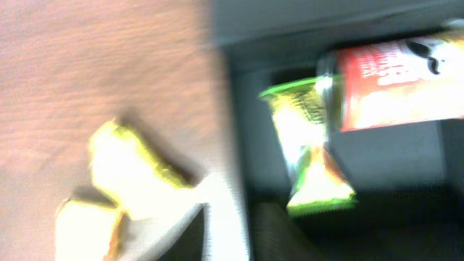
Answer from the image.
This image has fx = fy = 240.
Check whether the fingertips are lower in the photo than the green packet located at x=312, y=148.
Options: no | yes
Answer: yes
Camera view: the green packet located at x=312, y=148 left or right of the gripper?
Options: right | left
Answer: right
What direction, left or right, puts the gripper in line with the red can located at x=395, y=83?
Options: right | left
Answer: right
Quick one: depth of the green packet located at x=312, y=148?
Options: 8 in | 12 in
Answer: 8 in
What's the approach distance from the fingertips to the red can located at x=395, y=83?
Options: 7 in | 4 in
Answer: 4 in
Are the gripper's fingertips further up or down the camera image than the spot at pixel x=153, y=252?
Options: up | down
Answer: up
